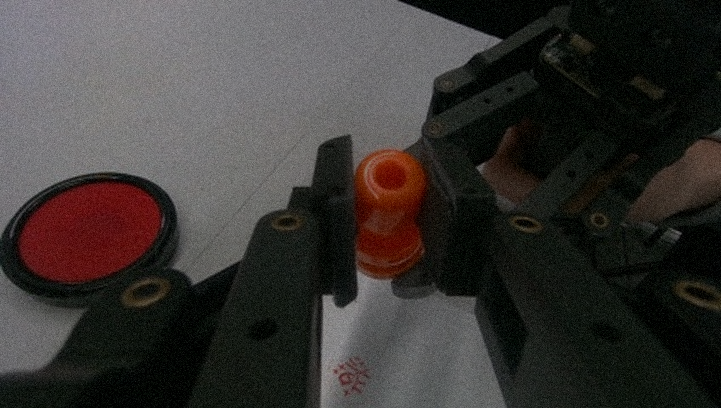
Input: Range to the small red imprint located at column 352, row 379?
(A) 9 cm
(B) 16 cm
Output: (B)
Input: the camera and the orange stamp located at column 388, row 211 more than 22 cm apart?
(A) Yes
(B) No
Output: (B)
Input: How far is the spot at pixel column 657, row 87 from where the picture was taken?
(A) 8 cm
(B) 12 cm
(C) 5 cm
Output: (B)
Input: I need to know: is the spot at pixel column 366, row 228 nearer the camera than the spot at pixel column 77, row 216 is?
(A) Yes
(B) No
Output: (A)
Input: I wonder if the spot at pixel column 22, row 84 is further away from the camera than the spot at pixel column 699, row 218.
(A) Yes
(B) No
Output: (A)
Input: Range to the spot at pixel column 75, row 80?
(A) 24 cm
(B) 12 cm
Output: (A)
